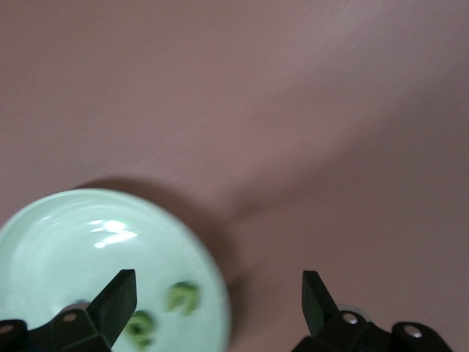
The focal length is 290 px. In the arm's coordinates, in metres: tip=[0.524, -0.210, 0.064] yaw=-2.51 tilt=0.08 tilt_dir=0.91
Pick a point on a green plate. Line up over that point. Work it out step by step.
Green plate: at (67, 243)
Where the gripper would land: (230, 245)
Gap right in the picture: about -0.140 m
Gap up in the picture: about 0.001 m
Picture right, in the arm's axes = (cos(yaw), sin(yaw)) = (cos(-2.51), sin(-2.51)) = (-0.807, -0.590)
Picture up, in the arm's axes = (-sin(yaw), cos(yaw)) = (0.590, -0.807)
Move = gap right * picture right + gap up * picture up = -0.140 * (-0.807, -0.590) + 0.001 * (0.590, -0.807) = (0.114, 0.082) m
Goal = tip + move = (0.524, -0.210) + (0.114, 0.082) = (0.638, -0.128) m
Length of the move = sqrt(0.114^2 + 0.082^2) = 0.140 m
Lined up before the move (within 0.02 m)? 0.140 >= 0.02, so no
